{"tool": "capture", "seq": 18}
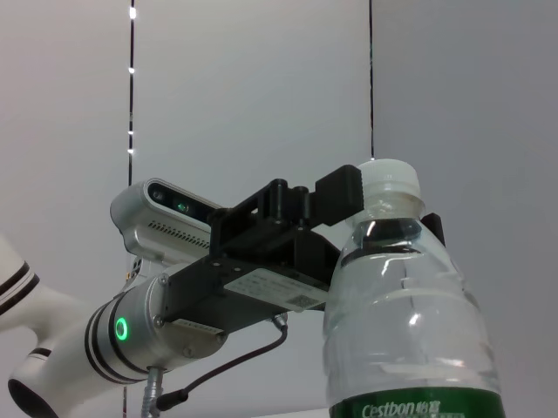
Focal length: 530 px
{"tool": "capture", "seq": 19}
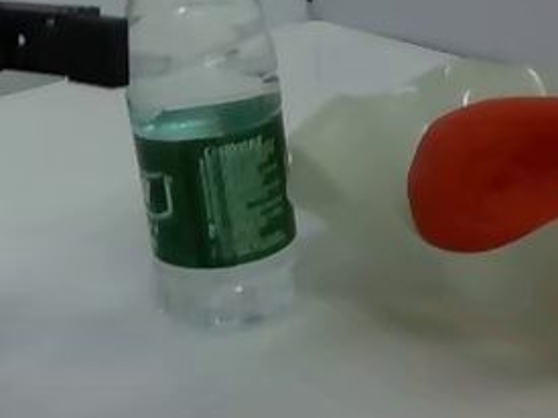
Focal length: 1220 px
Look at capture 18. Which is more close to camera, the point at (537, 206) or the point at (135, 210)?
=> the point at (135, 210)
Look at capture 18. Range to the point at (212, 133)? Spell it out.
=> eighty-three centimetres
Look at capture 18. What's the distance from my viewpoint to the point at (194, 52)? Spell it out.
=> eighty-three centimetres
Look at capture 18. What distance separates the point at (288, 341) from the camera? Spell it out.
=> eighty-five centimetres
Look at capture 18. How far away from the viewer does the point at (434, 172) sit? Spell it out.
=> seventy-six centimetres
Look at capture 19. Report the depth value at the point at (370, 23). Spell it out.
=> ninety-one centimetres
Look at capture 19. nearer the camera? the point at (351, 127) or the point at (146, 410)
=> the point at (146, 410)
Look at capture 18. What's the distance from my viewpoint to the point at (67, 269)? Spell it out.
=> seventy-five centimetres
